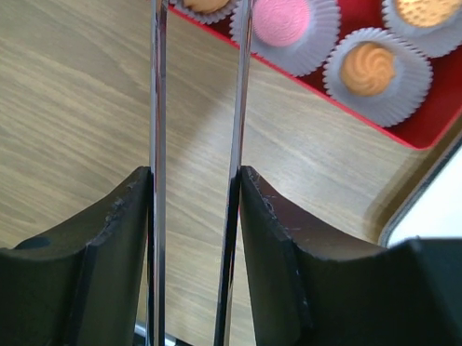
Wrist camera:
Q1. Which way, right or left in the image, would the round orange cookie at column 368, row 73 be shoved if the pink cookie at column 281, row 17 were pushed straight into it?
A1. right

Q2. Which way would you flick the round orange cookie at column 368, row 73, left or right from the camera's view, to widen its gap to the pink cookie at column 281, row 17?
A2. right

